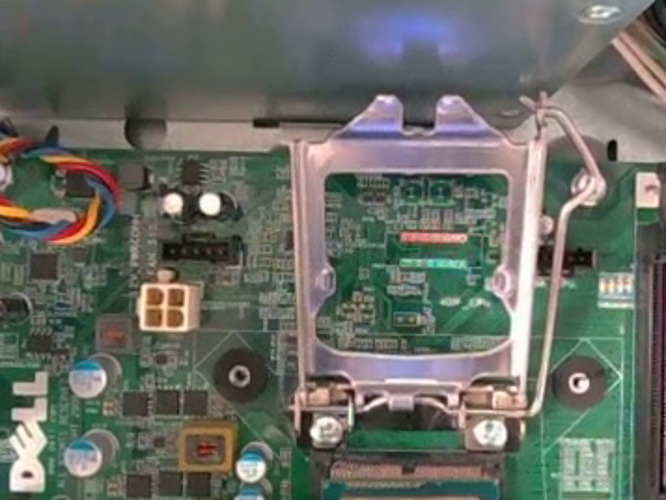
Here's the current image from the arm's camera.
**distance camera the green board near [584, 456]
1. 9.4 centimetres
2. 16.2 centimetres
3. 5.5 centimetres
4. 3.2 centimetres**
2.

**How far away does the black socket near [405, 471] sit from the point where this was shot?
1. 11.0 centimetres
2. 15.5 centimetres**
2.

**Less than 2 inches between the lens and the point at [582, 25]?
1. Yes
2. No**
2.

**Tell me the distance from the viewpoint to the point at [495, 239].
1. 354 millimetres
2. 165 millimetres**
2.

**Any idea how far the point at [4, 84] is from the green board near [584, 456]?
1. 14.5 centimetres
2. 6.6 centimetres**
1.

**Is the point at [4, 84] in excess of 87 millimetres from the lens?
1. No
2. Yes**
2.

